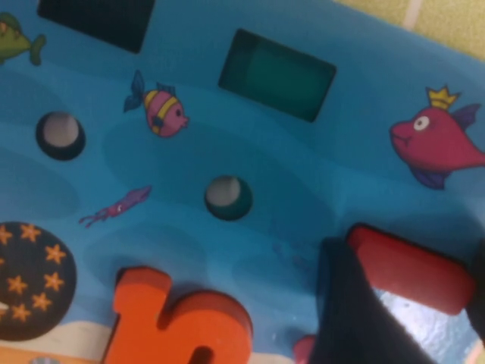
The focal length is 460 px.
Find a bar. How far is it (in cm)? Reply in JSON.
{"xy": [413, 267], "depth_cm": 12.2}
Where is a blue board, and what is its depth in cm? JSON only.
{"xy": [190, 152], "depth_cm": 12.3}
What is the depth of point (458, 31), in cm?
11.5
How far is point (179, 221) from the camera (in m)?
0.130
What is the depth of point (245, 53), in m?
0.116
